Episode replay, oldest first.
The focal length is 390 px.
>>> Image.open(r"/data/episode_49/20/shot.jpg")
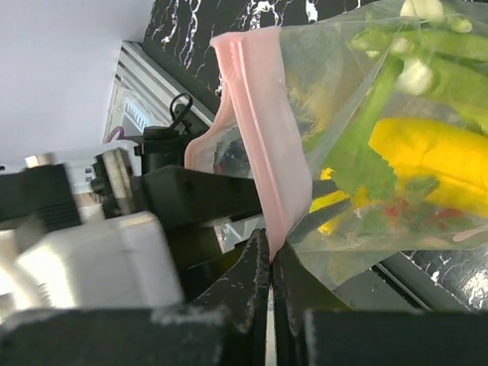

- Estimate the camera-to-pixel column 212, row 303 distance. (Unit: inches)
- Roughly 3.2 inches
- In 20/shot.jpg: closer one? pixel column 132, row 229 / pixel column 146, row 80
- Pixel column 132, row 229
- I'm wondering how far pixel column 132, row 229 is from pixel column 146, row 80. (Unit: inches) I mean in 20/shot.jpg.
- Roughly 27.0 inches
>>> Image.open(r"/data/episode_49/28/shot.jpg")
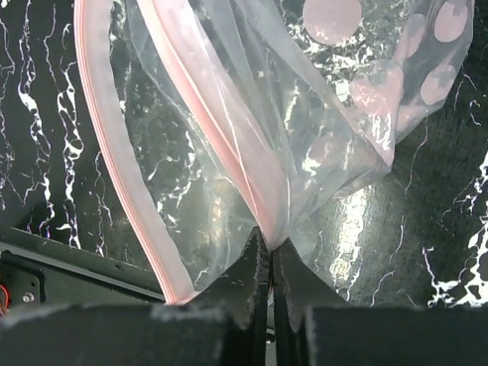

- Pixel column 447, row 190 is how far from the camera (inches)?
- Roughly 14.0 inches
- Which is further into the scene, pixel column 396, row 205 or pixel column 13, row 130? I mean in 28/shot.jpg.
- Pixel column 13, row 130
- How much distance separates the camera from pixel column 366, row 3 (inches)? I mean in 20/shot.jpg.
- Roughly 16.6 inches
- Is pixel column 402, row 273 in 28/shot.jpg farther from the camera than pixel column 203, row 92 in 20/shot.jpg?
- No
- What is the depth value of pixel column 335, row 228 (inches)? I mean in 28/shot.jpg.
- Roughly 15.8 inches
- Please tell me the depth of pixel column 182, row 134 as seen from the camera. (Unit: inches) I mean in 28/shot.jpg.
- Roughly 17.5 inches
